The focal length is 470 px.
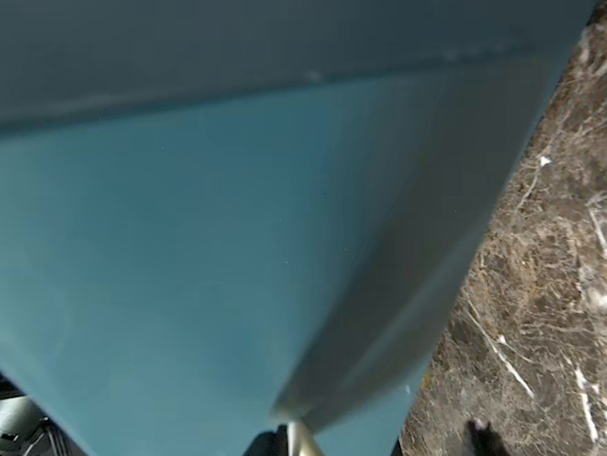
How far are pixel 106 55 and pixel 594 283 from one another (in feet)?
0.860

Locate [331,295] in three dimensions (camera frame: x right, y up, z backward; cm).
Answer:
(0.5, -1.0, -7.6)

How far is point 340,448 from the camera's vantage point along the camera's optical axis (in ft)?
0.451

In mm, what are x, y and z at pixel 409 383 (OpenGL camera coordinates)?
(28, -37, -123)

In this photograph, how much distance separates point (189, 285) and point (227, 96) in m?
0.025

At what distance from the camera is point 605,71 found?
0.200 meters

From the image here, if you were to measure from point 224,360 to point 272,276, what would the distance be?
0.71 inches

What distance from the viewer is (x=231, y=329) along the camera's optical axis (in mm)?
71

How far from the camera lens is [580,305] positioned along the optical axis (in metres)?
0.250

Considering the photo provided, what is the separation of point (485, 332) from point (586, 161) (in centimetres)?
17.7

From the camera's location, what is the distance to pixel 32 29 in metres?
0.050

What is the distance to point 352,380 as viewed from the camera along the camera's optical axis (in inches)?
4.13

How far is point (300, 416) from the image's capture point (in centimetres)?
10.6

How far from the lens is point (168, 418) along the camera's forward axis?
0.271 ft

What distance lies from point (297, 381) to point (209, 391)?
1.8 centimetres

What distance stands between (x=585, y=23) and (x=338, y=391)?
205 mm

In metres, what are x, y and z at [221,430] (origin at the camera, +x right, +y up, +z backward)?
(-0.014, -0.035, -0.094)

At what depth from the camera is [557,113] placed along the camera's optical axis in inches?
9.32
